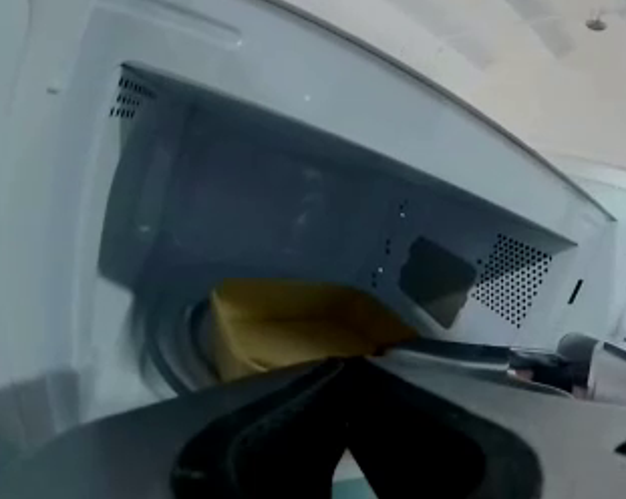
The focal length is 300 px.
Camera-to-surface at (135, 202) range (inches)? Reply in plain English.
Answer: Looking through the camera, the surface at (135, 202) is about 10.5 in away.
Is the surface at (206, 184) nearer to the camera than the surface at (488, 220), or the other way round? Reply in plain English.
Answer: Depth-wise, of the surface at (488, 220) and the surface at (206, 184), the nearer is the surface at (488, 220).
What's the distance between the surface at (488, 220) and the surface at (270, 105) (inches)? Reply in plain English.
Answer: A string stretched from the surface at (488, 220) to the surface at (270, 105) would measure 9.9 in.
The surface at (206, 184) and the surface at (268, 95): distance (inches)? Reply in plain English.
Answer: The Euclidean distance from the surface at (206, 184) to the surface at (268, 95) measures 11.1 in.
How far does the camera sit from the surface at (568, 210) (inches)? Reply in plain English.
Answer: The depth of the surface at (568, 210) is 6.2 in.
What is the depth value of the surface at (562, 33) (inches)? Reply in plain English.
Answer: The picture puts the surface at (562, 33) at a depth of 103.5 in.
